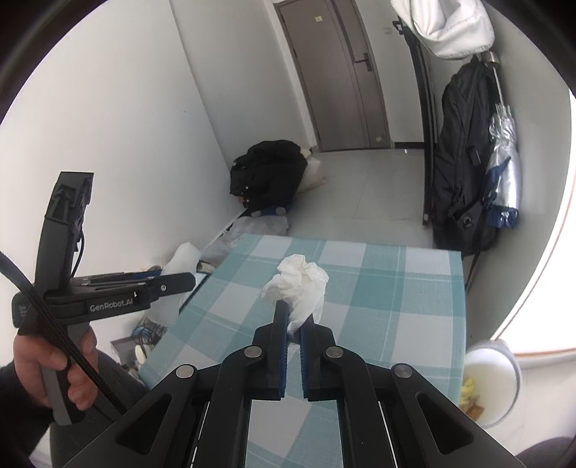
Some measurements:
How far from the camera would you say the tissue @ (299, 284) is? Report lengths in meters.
About 0.124 m.
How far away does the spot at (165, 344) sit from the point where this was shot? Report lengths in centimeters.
Somewhere near 31.2 cm.
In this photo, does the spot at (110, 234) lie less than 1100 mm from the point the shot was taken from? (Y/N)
Y.
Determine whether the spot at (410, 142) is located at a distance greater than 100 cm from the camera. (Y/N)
Y.
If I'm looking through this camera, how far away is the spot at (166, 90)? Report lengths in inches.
It's 31.1 in away.
